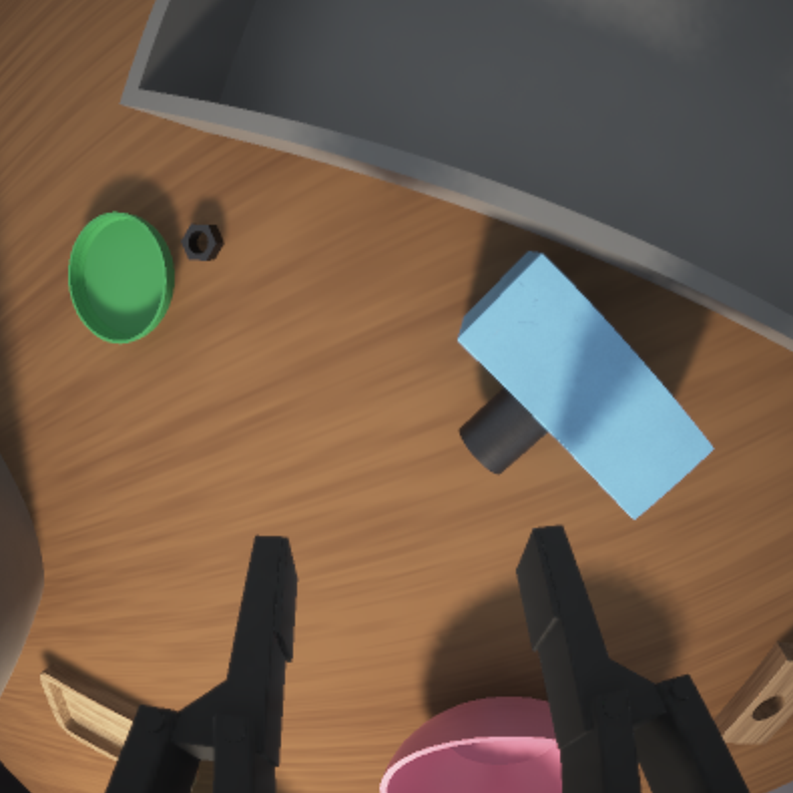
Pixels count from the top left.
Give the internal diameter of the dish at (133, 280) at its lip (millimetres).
49
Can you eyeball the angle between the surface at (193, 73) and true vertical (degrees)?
0
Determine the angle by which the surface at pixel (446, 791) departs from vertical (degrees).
31
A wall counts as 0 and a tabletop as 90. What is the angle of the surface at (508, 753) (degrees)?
87
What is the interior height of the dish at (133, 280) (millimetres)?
8
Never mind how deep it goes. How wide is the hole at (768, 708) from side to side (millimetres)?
19
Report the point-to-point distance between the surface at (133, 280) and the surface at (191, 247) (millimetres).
32
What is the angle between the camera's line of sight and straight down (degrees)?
19
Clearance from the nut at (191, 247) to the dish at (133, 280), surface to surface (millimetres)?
7
